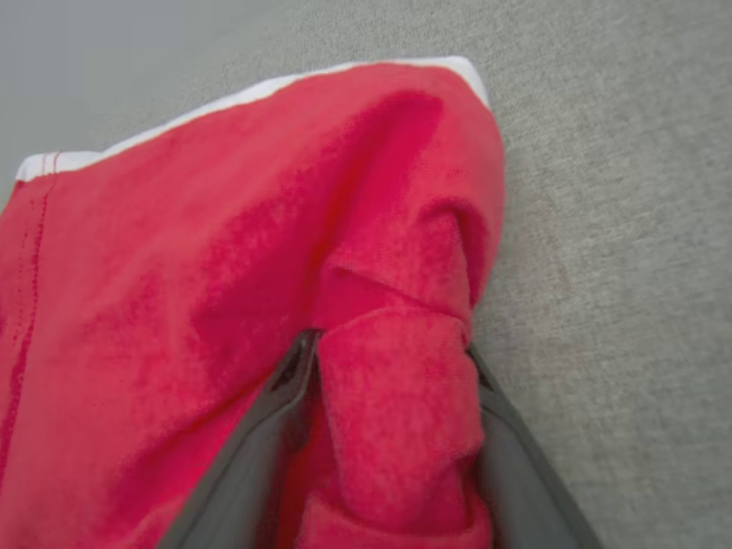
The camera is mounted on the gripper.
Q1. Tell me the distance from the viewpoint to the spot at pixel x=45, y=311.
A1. ~0.114 metres

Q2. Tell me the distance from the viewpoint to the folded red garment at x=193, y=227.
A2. ~0.093 metres

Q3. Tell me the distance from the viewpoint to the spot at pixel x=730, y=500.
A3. ~0.069 metres

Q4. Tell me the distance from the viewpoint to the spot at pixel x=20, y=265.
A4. ~0.121 metres

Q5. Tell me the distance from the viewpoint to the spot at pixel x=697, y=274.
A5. ~0.087 metres

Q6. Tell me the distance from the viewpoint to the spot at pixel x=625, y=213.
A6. ~0.099 metres

